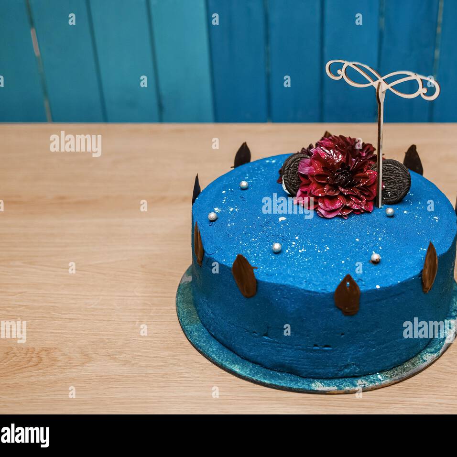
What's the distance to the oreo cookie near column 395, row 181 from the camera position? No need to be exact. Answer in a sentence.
The oreo cookie near column 395, row 181 has a depth from the camera of 94 cm.

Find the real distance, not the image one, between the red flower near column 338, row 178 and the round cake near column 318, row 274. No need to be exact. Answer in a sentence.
The actual distance between the red flower near column 338, row 178 and the round cake near column 318, row 274 is close to 11 cm.

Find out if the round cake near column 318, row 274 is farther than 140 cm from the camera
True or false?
false

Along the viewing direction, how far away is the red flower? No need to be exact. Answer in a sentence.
Along the camera's viewing axis, the red flower is 92 cm out.

